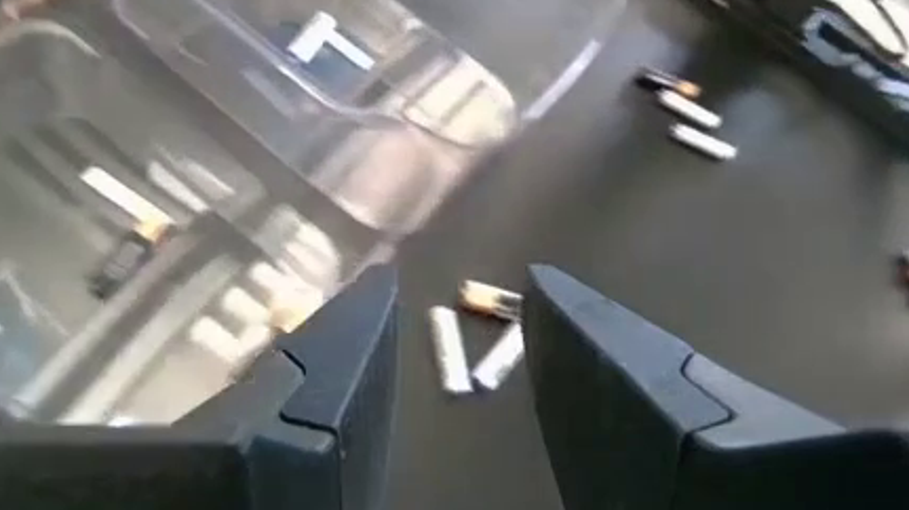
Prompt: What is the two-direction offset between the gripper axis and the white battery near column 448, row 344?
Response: right: 1.5 centimetres and down: 14.0 centimetres

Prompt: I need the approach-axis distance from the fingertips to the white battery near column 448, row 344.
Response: 19.9 centimetres

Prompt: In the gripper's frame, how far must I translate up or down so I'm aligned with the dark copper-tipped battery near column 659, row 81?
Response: down: 4.6 centimetres

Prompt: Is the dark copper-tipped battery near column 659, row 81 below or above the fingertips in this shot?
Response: above

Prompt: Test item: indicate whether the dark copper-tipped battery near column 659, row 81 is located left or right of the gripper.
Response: right

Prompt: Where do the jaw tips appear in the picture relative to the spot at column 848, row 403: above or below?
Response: above

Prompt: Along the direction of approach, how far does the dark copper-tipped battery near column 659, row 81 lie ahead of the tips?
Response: 39.5 centimetres

